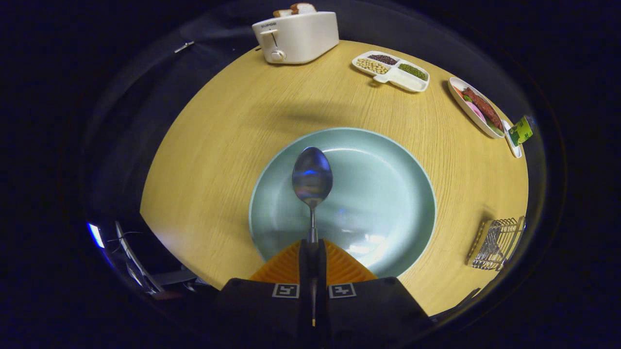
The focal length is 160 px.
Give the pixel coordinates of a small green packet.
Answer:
(520,130)

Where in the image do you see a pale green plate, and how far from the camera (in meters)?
[389, 159], 0.177 meters

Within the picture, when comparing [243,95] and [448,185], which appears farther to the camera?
[243,95]

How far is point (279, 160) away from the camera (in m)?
0.176

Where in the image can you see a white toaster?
[295, 37]

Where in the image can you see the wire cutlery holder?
(496,243)

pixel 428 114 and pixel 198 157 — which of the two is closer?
pixel 428 114

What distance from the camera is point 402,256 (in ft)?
0.448

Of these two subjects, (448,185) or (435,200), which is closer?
(435,200)

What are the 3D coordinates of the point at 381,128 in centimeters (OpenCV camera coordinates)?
(10.2, -7.8, 20.6)

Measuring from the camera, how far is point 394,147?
0.169 metres

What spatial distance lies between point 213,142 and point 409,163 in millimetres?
305

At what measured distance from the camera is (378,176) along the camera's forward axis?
176 mm

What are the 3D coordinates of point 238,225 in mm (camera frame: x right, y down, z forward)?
(-97, 77, 187)

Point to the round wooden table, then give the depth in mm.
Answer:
(213, 145), 240 mm

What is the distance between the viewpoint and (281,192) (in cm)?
18.2

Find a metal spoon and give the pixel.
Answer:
[312, 178]

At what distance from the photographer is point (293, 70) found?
0.951ft

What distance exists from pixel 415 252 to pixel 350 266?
10.2cm

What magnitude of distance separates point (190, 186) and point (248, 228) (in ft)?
0.489

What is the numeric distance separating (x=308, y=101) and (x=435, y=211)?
0.260m

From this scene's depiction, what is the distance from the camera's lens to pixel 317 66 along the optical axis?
28.4 cm

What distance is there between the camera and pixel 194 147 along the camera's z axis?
0.823 ft
